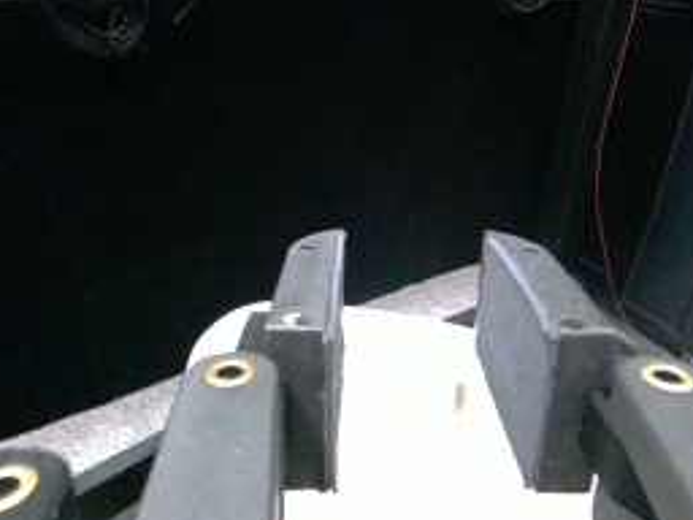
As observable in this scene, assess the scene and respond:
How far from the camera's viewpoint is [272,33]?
99.7 cm

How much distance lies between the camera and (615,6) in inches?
49.64

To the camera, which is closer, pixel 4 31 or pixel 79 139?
pixel 4 31

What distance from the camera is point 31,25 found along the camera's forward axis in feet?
2.679

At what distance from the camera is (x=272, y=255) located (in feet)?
4.108

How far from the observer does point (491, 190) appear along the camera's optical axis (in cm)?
149.0

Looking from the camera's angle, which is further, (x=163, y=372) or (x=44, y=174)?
(x=163, y=372)

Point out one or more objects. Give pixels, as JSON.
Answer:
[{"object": "white lid", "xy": [404, 410]}]

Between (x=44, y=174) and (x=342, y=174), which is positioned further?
(x=342, y=174)

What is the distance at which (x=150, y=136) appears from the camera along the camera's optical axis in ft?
3.245

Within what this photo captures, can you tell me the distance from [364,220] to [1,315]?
73.0cm

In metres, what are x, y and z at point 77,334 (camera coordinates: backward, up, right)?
(-1.122, -0.140, -0.508)

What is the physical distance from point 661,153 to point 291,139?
2.920 feet

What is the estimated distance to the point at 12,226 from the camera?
956mm

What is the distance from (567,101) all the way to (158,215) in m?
0.997

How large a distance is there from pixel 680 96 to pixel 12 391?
1522mm

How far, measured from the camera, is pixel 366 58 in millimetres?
1117

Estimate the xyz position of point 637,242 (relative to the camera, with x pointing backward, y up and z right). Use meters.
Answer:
(-1.521, 0.046, 0.760)
